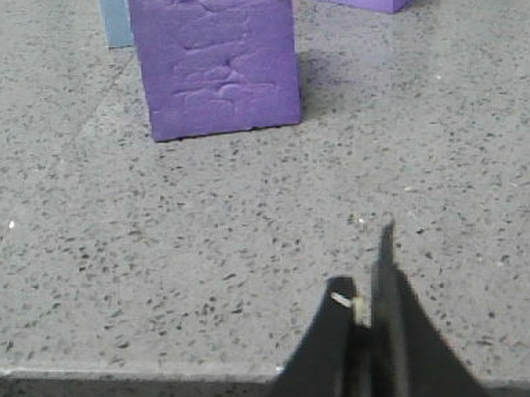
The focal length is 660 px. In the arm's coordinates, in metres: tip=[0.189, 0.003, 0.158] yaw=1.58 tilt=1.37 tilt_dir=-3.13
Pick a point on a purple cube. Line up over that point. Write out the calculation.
Purple cube: pixel (213, 20)
Where the gripper would land: (373, 325)
Offset right in the picture ≈ -0.055 m
Offset up in the picture ≈ 0.148 m
Picture right, in the arm's axes = (cos(yaw), sin(yaw)) = (cos(1.58), sin(1.58)) = (-0.009, 1.000)
Picture up, in the arm's axes = (-sin(yaw), cos(yaw)) = (-1.000, -0.009)
Move = offset right × picture right + offset up × picture up = -0.055 × (-0.009, 1.000) + 0.148 × (-1.000, -0.009) = (-0.148, -0.056) m
New position = tip + move = (0.189, 0.003) + (-0.148, -0.056) = (0.041, -0.053) m
Length of the move = √((-0.148)² + (-0.056)²) = 0.158 m
Lined up to begin with (within 0.02 m)? 0.158 ≥ 0.02, so no
